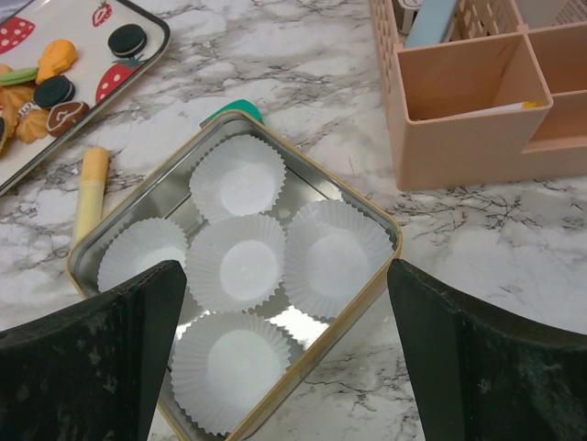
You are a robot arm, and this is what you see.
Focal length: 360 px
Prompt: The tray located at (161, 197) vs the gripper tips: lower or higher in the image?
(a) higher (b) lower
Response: (a) higher

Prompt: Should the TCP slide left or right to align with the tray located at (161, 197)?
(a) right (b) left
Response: (b) left

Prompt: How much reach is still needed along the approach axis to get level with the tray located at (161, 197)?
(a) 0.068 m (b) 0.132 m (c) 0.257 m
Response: (b) 0.132 m

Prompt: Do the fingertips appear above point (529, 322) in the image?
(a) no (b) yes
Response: (b) yes

